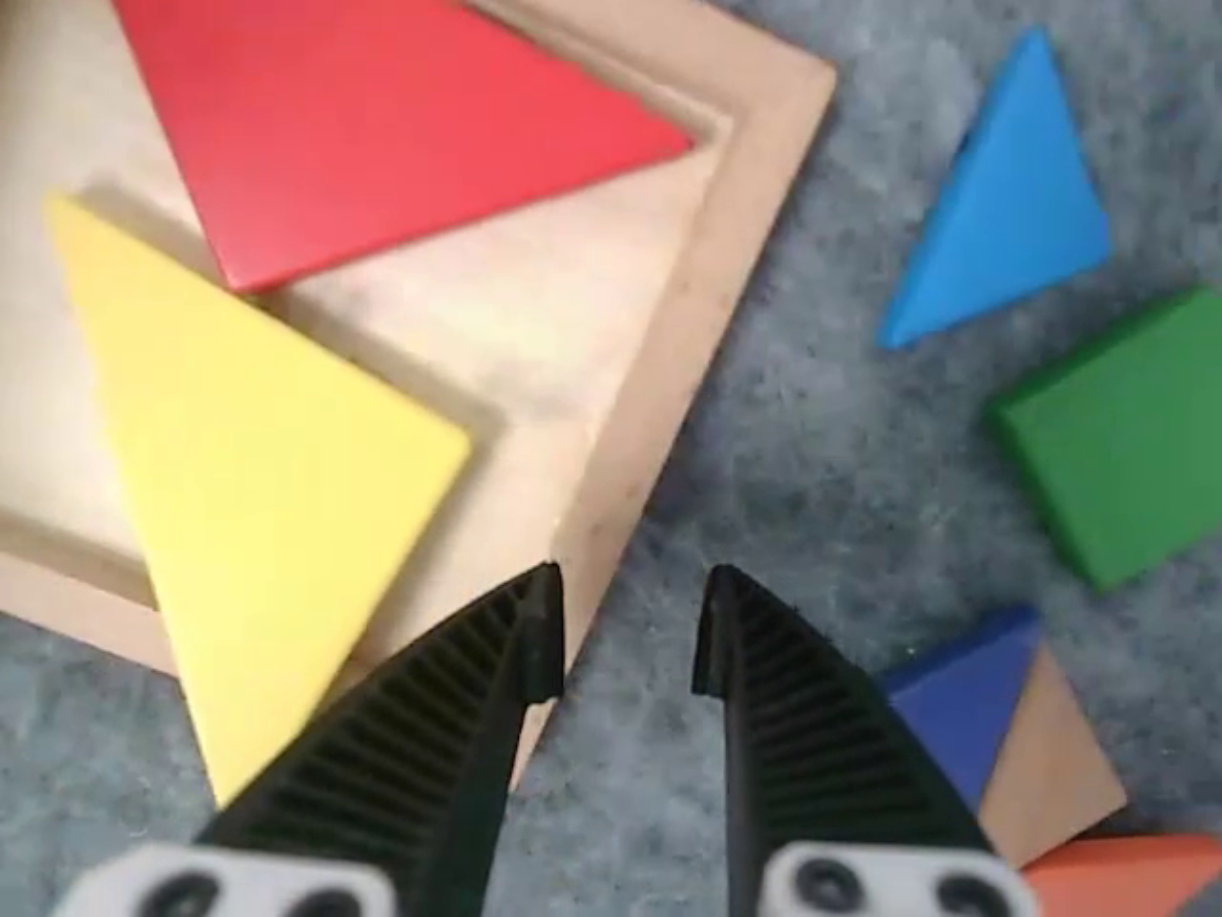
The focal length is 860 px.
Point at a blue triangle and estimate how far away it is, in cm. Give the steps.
Pixel: (1003, 191)
Opposite edges: (946, 180), (1108, 253)
Size in pixels = √((1108 − 946)² + (253 − 180)²) = 178 px
Physical size ≈ 2.5 cm
Distance = focal length × physical size ÷ size in pixels = 860 × 2.5 ÷ 178 = 12.1 cm
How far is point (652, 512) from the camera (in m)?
0.142
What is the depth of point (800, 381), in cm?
13.9
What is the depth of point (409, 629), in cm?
14.2
